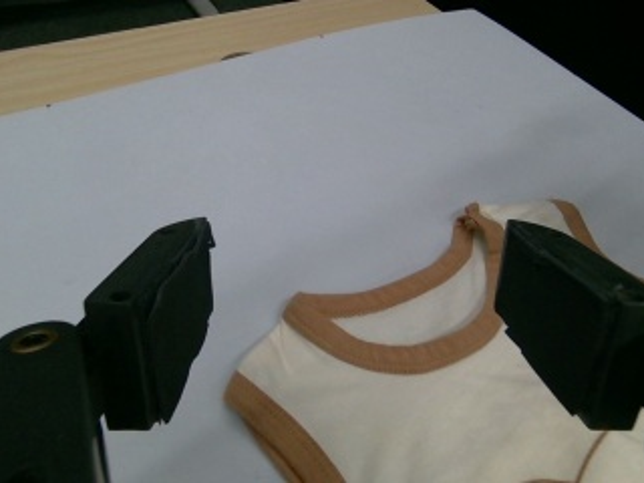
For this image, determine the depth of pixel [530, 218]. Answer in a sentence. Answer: Seen from the camera, pixel [530, 218] lies at a depth of 10.1 in.
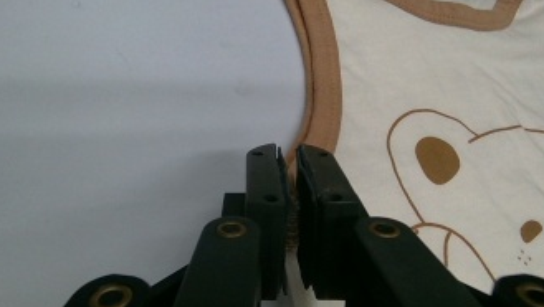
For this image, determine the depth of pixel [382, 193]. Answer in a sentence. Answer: Seen from the camera, pixel [382, 193] lies at a depth of 5.4 in.
